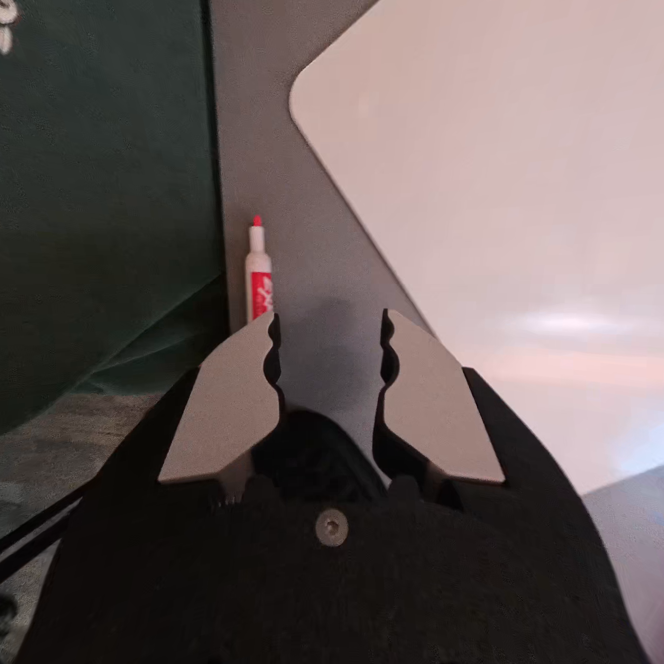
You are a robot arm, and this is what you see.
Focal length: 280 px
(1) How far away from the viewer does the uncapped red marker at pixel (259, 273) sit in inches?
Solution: 7.4 in
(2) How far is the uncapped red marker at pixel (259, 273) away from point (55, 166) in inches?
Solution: 4.3 in
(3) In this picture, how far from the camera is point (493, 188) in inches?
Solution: 6.6 in
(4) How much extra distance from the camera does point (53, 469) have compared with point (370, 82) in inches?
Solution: 43.4 in
